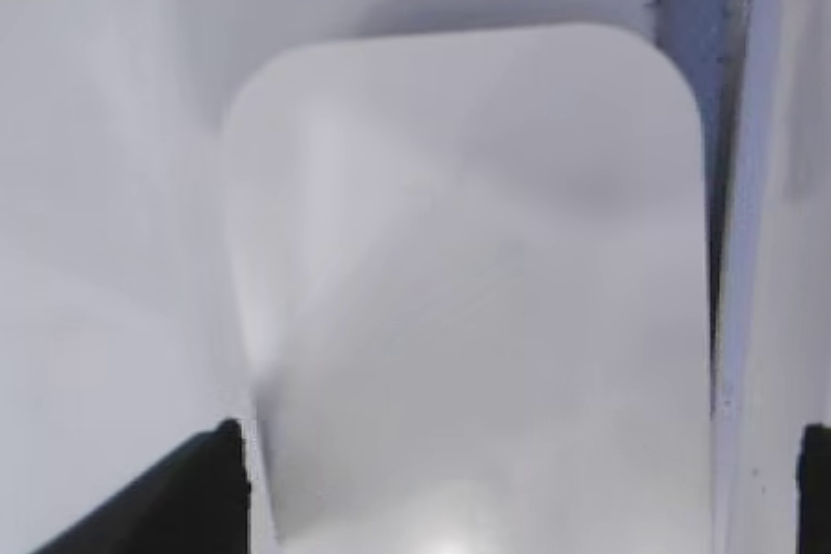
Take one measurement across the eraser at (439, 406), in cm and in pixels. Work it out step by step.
Physical span: about 6.2 cm
Edges: (262, 413), (708, 397)
Span in the image = sqrt((708 - 262)^2 + (413 - 397)^2) = 446 px
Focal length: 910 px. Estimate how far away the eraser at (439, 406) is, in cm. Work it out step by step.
Depth = focal length * physical span / span in the image = 910 * 6.2 / 446 = 12.7 cm
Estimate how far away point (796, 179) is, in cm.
14.9
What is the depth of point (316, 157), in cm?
11.5
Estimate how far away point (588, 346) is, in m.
0.123
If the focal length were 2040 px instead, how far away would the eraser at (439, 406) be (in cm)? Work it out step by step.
Depth = focal length * physical span / span in the image = 2040 * 6.2 / 446 = 28.4 cm
